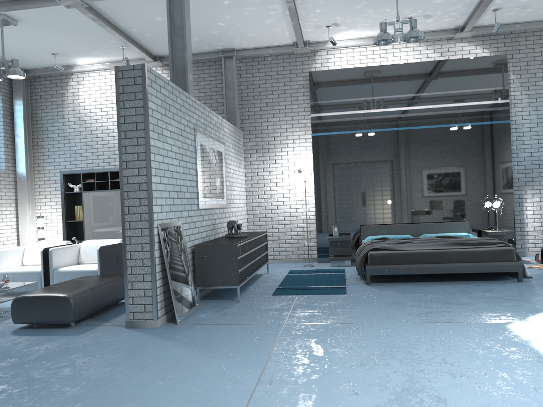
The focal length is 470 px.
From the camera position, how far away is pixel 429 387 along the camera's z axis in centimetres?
276

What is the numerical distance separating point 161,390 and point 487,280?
15.6 ft

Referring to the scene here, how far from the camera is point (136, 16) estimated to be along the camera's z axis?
7.00 metres

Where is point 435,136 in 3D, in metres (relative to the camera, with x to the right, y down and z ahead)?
(2.88, -1.17, 8.24)

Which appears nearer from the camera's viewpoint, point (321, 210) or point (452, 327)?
point (452, 327)

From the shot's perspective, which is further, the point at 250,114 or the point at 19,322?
the point at 250,114

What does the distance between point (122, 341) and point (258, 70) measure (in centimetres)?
614

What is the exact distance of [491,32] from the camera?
806cm

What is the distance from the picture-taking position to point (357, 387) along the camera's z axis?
2.81 metres

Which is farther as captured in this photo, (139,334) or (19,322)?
(19,322)

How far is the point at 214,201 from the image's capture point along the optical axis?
660 centimetres

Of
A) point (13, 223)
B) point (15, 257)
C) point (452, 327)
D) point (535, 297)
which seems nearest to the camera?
point (452, 327)

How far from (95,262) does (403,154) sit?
540 cm

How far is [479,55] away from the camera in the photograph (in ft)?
27.1

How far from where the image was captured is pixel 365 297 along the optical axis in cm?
538

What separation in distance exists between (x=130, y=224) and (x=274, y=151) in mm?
4707

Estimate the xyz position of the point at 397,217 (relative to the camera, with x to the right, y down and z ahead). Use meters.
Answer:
(2.23, 0.24, 8.34)

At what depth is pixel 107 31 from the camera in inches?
283

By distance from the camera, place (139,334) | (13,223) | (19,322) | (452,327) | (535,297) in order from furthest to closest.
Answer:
(13,223)
(535,297)
(19,322)
(139,334)
(452,327)

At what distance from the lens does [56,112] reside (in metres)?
9.45

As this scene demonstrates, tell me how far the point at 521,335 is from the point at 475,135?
17.1ft

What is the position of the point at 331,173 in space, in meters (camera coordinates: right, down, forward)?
(1.09, -0.54, 8.51)

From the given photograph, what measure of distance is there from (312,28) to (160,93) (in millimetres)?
3939
